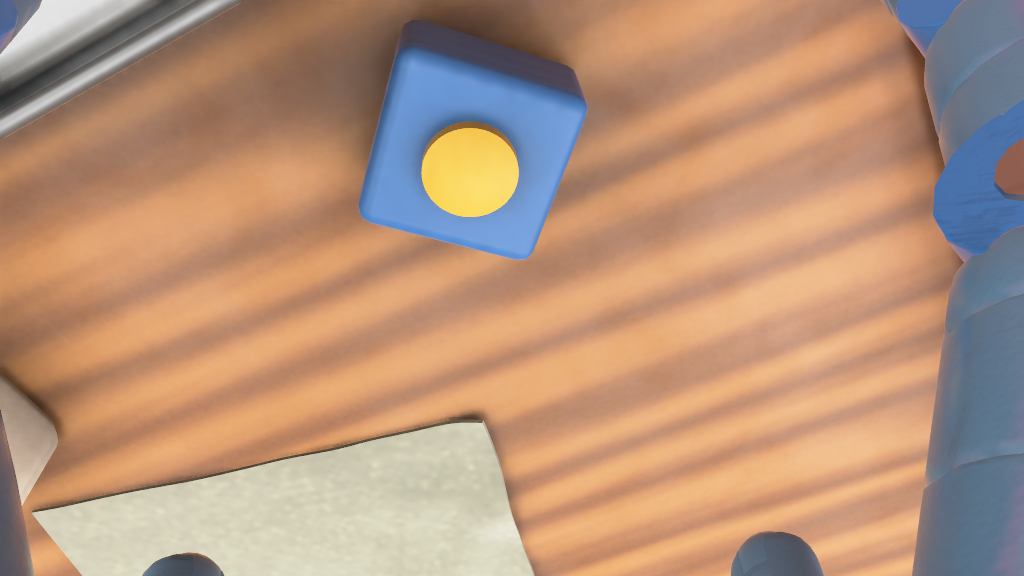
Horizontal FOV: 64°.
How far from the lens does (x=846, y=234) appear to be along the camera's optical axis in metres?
0.238

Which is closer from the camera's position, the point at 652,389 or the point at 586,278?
the point at 586,278

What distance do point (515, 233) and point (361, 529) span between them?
0.146 meters

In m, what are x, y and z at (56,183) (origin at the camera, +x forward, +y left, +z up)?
(0.216, 0.120, 0.028)

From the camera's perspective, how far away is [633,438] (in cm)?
27.7

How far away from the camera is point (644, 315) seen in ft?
0.819

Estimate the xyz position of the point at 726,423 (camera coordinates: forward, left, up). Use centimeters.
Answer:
(27.6, -7.2, -4.6)

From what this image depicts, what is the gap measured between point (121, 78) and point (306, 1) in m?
0.051

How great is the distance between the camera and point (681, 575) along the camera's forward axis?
31.7 cm

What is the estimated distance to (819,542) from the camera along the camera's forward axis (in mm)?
311

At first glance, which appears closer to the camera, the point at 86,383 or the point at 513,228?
the point at 513,228

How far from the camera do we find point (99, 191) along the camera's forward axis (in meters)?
0.218

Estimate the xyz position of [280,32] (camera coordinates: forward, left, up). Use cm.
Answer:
(19.8, 5.6, 6.2)

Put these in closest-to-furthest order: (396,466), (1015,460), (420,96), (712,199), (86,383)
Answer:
(1015,460) < (420,96) < (712,199) < (86,383) < (396,466)

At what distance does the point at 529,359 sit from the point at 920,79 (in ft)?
0.439

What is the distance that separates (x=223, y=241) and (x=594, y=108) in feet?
0.355

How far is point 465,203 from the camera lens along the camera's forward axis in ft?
0.616

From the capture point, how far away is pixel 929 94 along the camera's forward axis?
0.278 ft

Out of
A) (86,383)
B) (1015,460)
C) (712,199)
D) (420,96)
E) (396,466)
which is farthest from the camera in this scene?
(396,466)

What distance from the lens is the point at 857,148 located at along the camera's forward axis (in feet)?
0.732

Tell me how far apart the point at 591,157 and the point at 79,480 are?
0.200m

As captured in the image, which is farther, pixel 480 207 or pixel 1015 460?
pixel 480 207

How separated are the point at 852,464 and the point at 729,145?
0.448 ft
